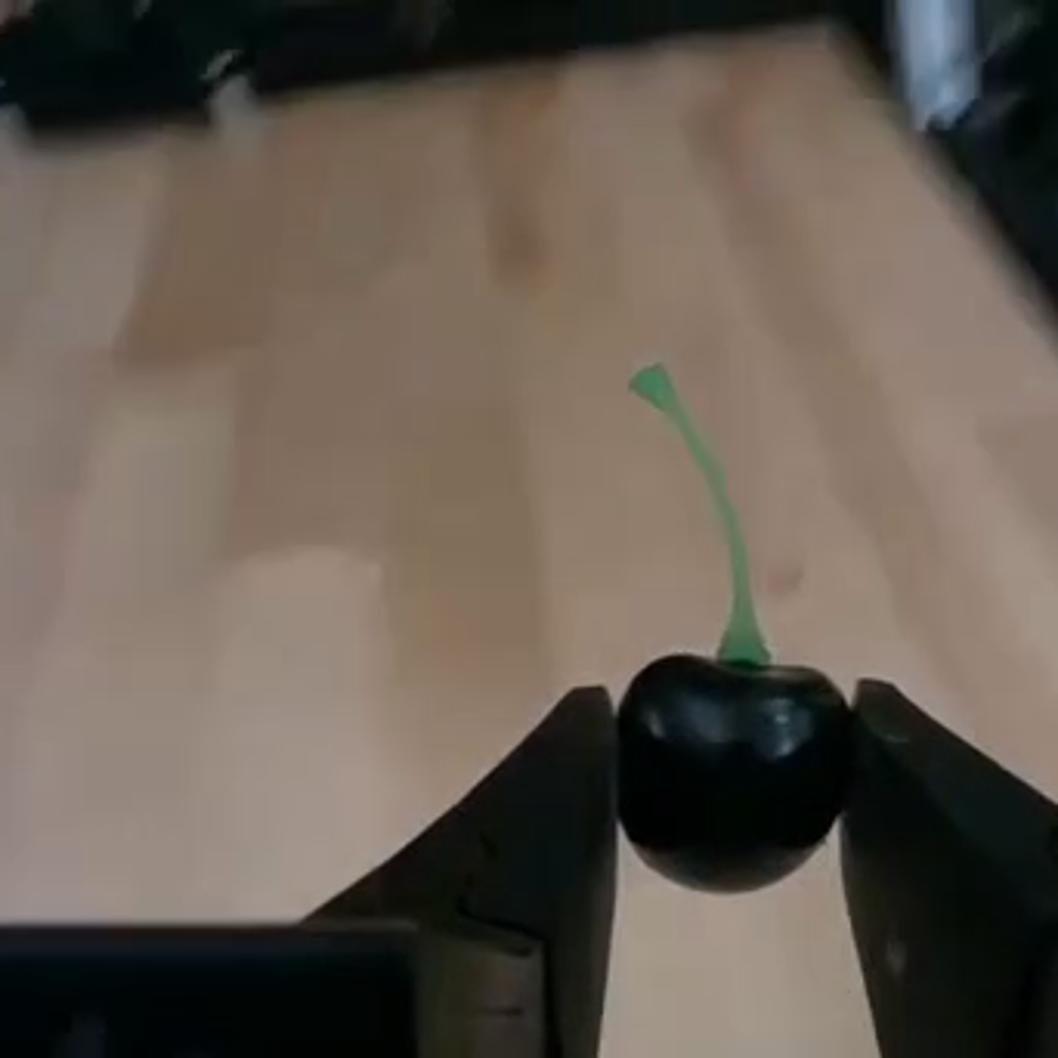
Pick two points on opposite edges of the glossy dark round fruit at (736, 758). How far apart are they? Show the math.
Actual span ~ 2.2 cm
Edge pixels: (736, 666), (736, 889)
Apparent span = 889 - 666 = 223 px
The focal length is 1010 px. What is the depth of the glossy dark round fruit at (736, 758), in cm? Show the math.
Distance from the camera = focal length * actual span / apparent span = 1010 * 2.2 / 223 = 10.0 cm
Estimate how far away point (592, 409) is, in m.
0.335
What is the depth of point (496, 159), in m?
0.446
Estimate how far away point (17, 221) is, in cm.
43.2
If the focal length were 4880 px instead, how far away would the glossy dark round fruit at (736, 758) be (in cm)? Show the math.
Distance from the camera = focal length * actual span / apparent span = 4880 * 2.2 / 223 = 48.1 cm
